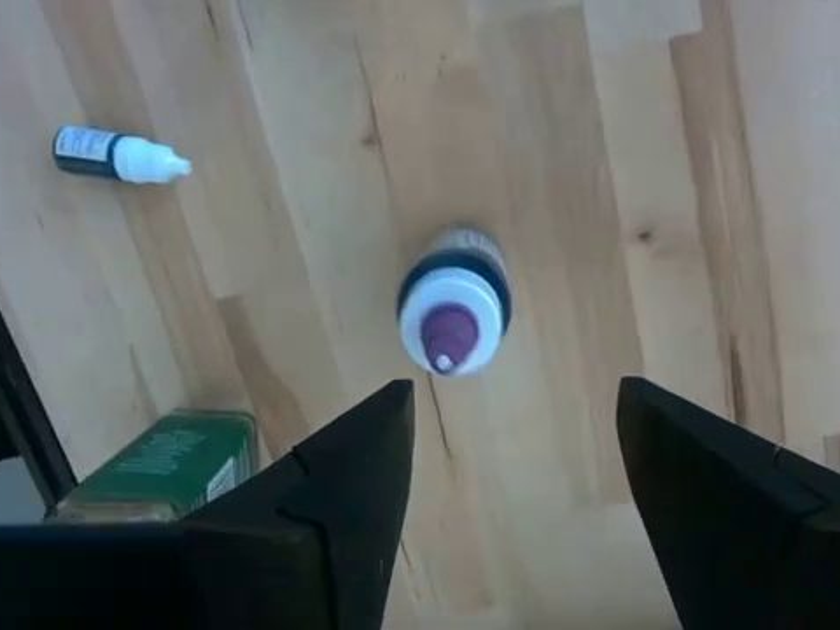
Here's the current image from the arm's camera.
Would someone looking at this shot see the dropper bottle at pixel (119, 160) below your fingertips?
No.

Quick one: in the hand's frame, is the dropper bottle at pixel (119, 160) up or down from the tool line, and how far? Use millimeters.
35 millimeters up.

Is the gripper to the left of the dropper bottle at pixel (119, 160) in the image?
No.

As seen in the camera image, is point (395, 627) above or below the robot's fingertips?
Below.

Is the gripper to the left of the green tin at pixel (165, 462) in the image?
No.

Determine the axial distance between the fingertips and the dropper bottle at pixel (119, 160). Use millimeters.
127 millimeters.

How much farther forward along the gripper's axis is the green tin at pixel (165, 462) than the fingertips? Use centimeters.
8.6 centimeters.

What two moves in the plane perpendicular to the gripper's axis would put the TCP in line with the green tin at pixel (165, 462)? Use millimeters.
130 millimeters left; 74 millimeters down.

